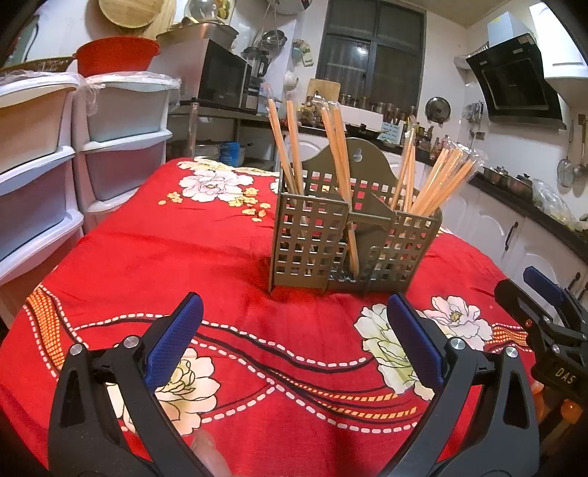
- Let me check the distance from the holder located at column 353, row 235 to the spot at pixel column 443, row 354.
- 16.5 centimetres
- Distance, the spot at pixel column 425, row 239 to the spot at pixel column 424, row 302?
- 8.6 centimetres
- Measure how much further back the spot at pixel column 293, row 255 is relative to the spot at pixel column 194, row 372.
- 8.8 centimetres
